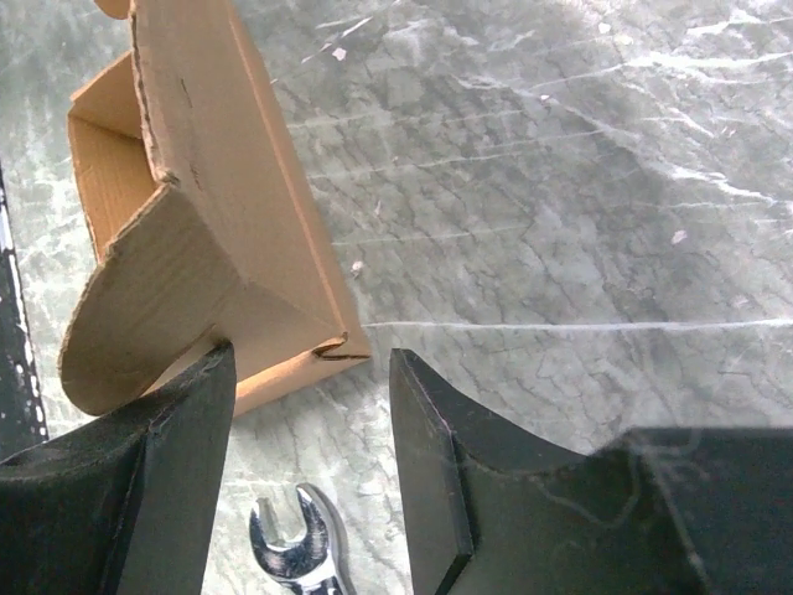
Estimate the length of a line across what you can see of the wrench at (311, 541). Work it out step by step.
Physical size ~ 4.4 cm
Edges: (253, 551), (344, 536)
Size in pixels = sqrt((344 - 253)**2 + (551 - 536)**2) = 92 px
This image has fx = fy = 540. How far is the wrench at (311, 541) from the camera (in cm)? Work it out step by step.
Distance from the camera = focal length * physical size / size in pixels = 540 * 4.4 / 92 = 25.8 cm
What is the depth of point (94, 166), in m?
0.284
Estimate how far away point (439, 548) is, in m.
0.082
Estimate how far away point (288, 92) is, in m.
0.284
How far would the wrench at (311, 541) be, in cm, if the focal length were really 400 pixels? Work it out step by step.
Distance from the camera = focal length * physical size / size in pixels = 400 * 4.4 / 92 = 19.1 cm
